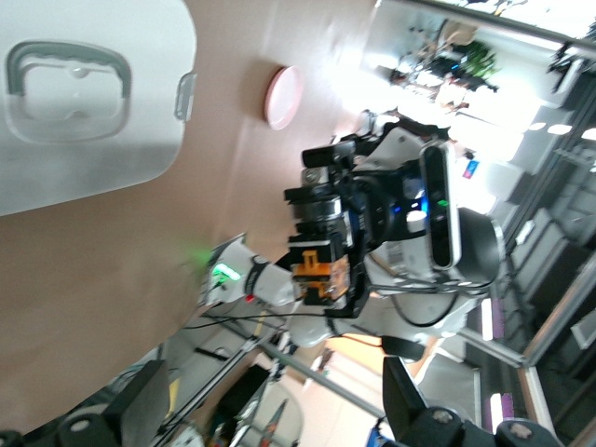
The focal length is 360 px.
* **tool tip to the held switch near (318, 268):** 84 mm.
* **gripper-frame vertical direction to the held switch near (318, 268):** Up.
